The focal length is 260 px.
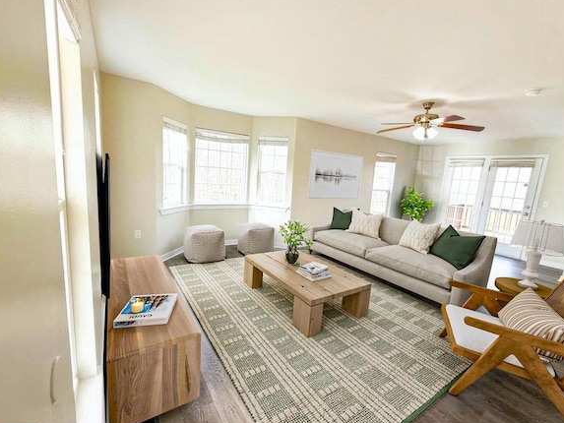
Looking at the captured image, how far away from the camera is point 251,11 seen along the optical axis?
1.72 meters

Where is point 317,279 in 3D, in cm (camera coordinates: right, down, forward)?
(35, 68, 252)

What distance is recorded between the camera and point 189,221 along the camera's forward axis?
438 centimetres

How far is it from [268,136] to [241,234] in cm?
187

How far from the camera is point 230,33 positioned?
2.00 meters

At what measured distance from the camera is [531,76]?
2.32 metres

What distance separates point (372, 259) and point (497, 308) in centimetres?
138

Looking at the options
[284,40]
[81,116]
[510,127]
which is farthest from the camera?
[510,127]

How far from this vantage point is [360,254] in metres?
3.60

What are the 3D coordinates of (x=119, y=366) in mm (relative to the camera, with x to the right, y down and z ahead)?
(-802, 766, 1244)

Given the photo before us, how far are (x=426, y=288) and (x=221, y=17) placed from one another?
10.5 feet

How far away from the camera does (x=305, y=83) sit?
115 inches

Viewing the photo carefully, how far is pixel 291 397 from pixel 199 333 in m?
0.74

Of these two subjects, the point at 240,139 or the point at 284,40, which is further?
the point at 240,139

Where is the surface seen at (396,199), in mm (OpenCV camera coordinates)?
(2915, -309, 6592)

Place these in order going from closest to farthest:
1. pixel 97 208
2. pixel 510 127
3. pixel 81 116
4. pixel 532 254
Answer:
pixel 81 116 < pixel 97 208 < pixel 532 254 < pixel 510 127

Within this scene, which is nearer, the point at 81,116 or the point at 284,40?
the point at 81,116

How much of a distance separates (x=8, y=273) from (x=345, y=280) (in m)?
2.51

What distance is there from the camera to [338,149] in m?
5.17

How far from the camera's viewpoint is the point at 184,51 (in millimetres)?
2358

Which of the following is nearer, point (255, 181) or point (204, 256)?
point (204, 256)

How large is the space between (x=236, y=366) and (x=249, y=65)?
8.74 feet

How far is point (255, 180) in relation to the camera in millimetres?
4802
